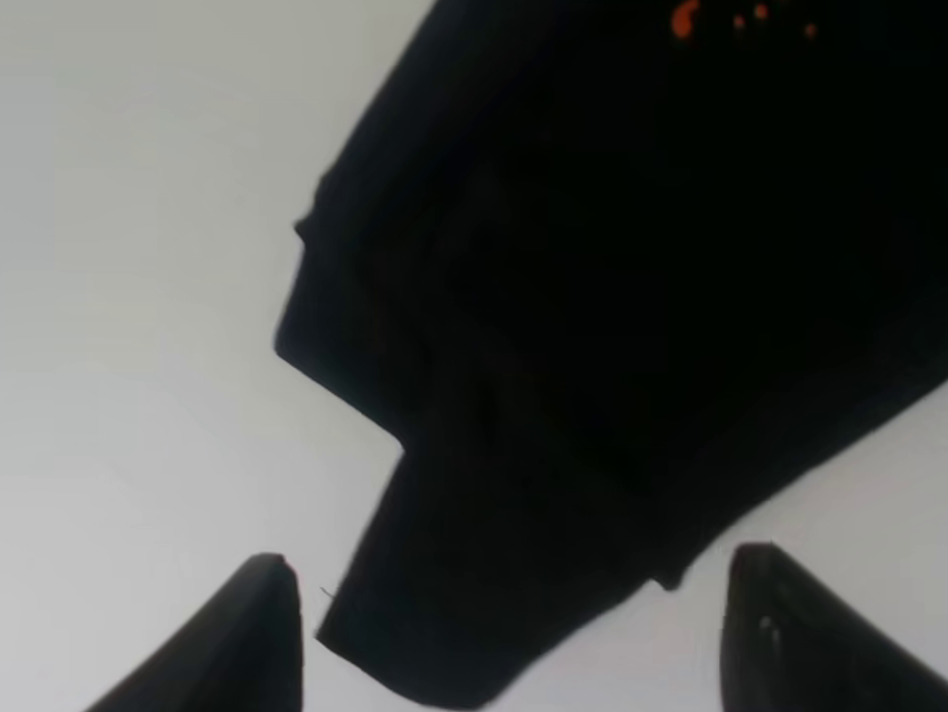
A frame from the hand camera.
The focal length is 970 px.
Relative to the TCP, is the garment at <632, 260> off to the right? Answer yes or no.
Yes
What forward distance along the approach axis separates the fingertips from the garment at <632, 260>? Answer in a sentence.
In the pointing direction, the distance still to close between the jaws and the garment at <632, 260> is 10.9 centimeters.
